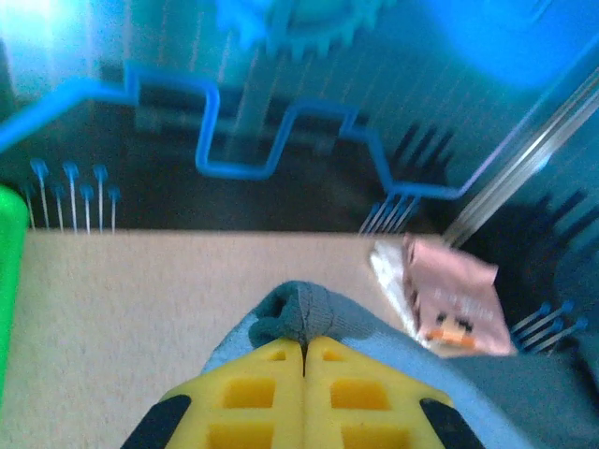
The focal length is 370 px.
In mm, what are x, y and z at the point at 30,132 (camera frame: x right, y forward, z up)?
(-336, 450, 114)

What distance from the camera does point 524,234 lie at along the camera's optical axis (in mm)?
782

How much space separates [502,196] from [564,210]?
5.24 inches

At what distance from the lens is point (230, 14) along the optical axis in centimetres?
42.0

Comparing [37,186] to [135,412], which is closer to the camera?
[135,412]

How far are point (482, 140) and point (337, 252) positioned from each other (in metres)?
0.363

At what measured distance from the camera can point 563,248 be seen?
71.2 centimetres

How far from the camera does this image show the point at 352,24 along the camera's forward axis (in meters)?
0.472

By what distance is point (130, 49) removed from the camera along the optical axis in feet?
1.363

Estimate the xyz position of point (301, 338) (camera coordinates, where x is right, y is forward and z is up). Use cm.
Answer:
(0.1, 8.8, -2.8)

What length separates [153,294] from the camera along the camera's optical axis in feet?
1.824

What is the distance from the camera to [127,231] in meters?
0.617

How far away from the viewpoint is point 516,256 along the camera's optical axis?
79.8 cm

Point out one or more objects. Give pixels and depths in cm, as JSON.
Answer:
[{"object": "pink t-shirt", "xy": [449, 295], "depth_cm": 71.7}]

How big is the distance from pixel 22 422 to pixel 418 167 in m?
0.710

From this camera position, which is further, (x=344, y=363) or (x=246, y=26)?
(x=246, y=26)

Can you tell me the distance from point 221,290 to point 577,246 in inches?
26.48

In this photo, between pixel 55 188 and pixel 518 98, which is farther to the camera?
pixel 518 98
